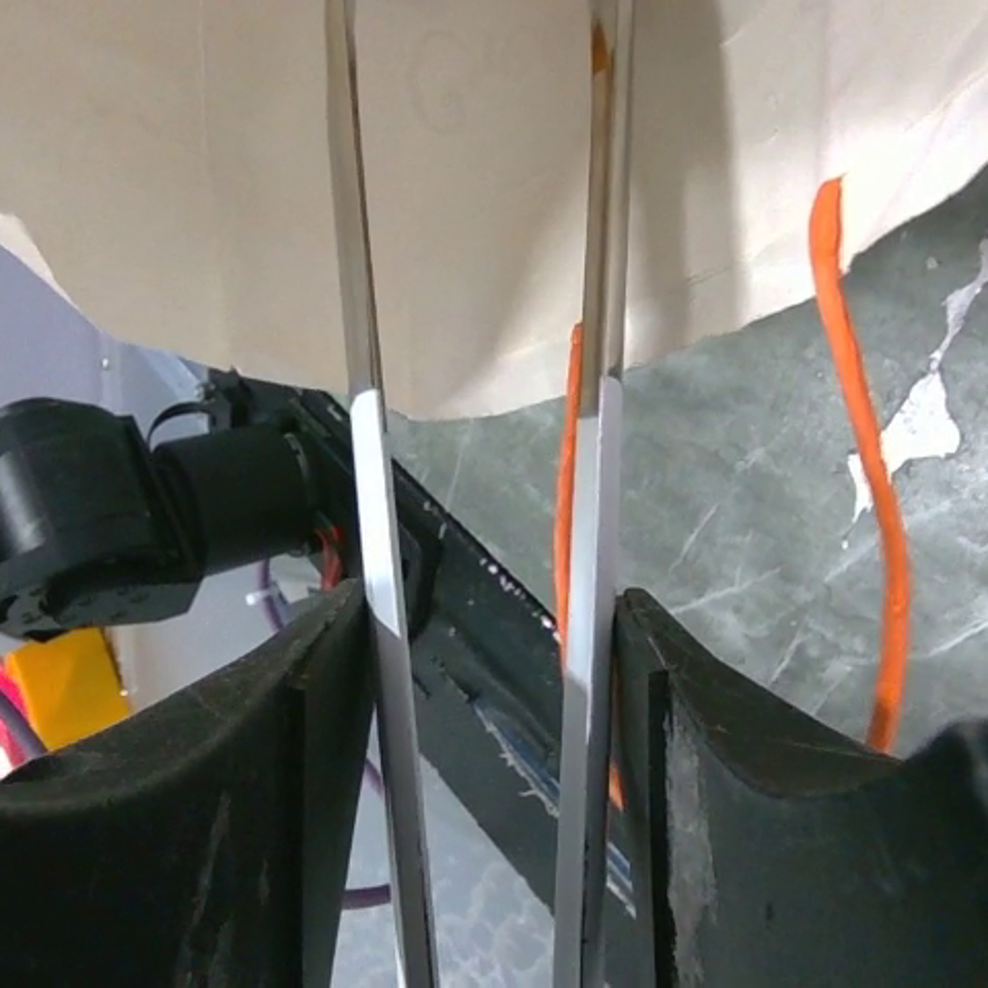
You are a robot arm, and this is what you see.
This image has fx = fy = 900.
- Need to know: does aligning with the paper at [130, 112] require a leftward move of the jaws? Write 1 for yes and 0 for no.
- 1
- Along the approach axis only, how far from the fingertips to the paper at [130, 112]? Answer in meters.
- 0.062 metres or so.
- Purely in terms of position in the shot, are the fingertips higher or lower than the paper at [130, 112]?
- The fingertips are lower in the shot.
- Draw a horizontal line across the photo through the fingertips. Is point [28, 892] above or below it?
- Point [28, 892] appears below the fingertips in the photo.
